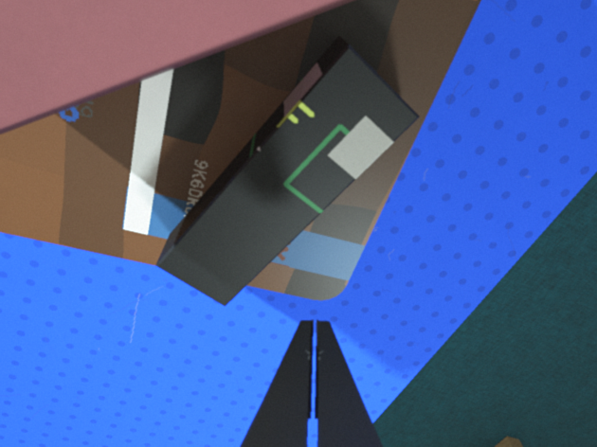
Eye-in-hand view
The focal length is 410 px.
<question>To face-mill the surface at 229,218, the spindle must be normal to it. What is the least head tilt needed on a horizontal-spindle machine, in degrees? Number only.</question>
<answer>90</answer>
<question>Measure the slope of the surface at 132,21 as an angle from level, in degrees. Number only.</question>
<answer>0</answer>
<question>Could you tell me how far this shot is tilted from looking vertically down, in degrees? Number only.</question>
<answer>31</answer>
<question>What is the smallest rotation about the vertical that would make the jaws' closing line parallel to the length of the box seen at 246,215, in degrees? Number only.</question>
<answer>48</answer>
